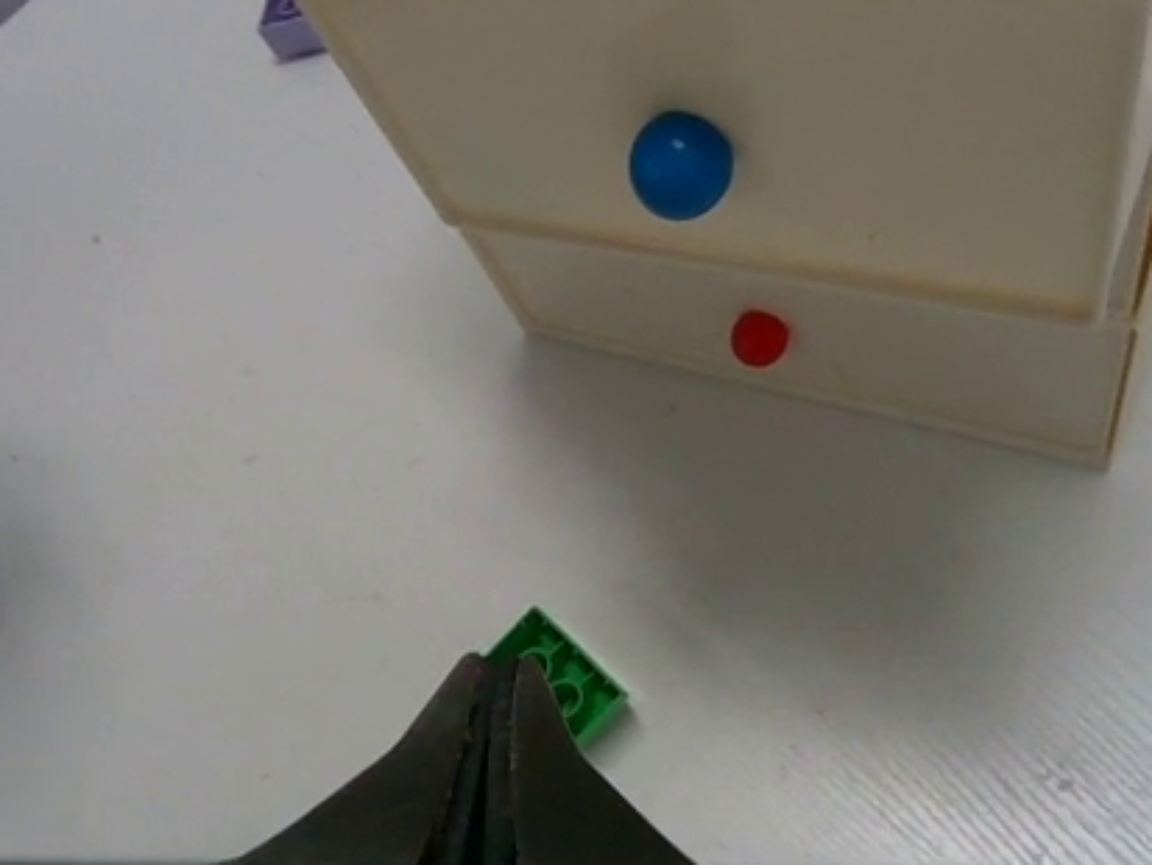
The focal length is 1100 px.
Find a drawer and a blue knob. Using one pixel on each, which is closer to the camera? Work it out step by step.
Drawer: at (1008, 378), depth ≈ 32.7 cm
Blue knob: at (679, 166), depth ≈ 19.9 cm
Compare the depths: 19.9 < 32.7
Answer: blue knob
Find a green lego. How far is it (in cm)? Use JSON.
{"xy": [592, 698], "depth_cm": 36.2}
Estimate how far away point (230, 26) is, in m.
0.623
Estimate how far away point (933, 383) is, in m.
0.350
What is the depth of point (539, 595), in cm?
40.3
